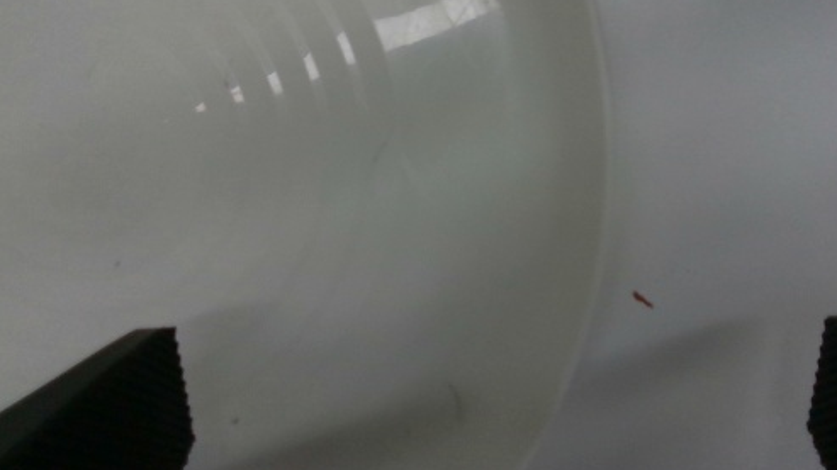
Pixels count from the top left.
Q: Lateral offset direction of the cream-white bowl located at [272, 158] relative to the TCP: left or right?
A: left
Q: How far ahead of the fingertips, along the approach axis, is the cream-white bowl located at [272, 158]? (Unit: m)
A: 0.032
